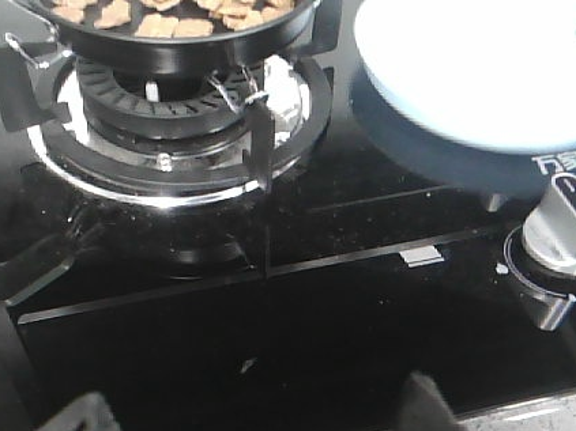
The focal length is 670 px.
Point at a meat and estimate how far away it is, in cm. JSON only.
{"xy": [157, 26], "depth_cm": 34.6}
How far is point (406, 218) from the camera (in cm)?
36.2
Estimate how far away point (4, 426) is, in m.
0.282
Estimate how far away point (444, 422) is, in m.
0.101
